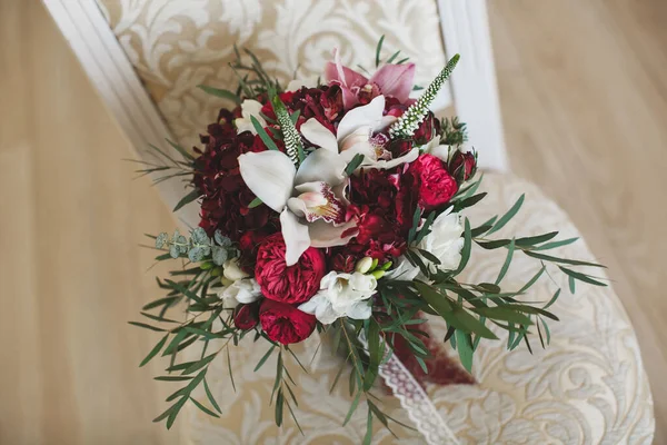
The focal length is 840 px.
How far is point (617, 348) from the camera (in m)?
0.92
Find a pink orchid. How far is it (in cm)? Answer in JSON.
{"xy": [371, 86], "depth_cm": 77.4}
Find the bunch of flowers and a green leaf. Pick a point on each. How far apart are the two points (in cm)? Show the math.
Bunch of flowers: at (337, 230), depth ≈ 69.3 cm
Green leaf: at (561, 259), depth ≈ 74.1 cm
Offset across the image ≈ 20.1 cm
Depth offset = 74.1 - 69.3 = 4.8 cm
Straight-line distance = √(offset across the image² + depth offset²) = √(20.1² + 4.8²) = 20.7 cm
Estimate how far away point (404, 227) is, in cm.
71.1
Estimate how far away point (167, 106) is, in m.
0.94
